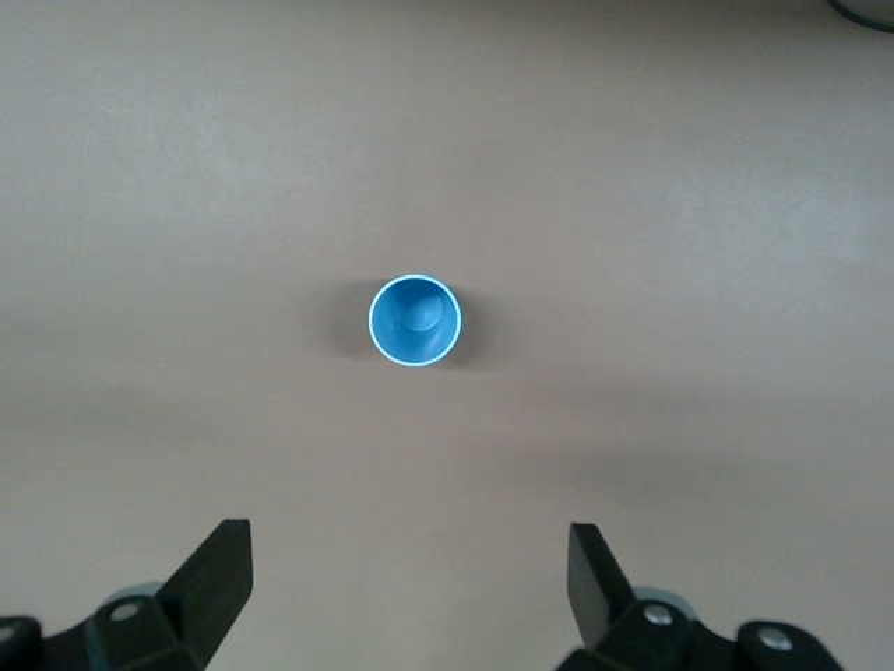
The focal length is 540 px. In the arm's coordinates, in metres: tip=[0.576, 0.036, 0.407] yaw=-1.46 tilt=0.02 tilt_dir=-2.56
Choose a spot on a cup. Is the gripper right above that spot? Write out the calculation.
Cup: at (415, 322)
Where the gripper would land: (431, 355)
Error right in the picture: about -0.017 m
Error up in the picture: about 0.022 m
Picture right, in the arm's axes = (cos(yaw), sin(yaw)) = (cos(-1.46), sin(-1.46)) = (0.111, -0.994)
Picture up, in the arm's axes = (-sin(yaw), cos(yaw)) = (0.994, 0.111)
Move = error right * picture right + error up * picture up = -0.017 * (0.111, -0.994) + 0.022 * (0.994, 0.111) = (0.020, 0.019) m
Goal = tip + move = (0.576, 0.036) + (0.020, 0.019) = (0.596, 0.055) m
Length of the move = sqrt(0.020^2 + 0.019^2) = 0.028 m
Lined up (within 0.02 m)? 0.028 >= 0.02, so no
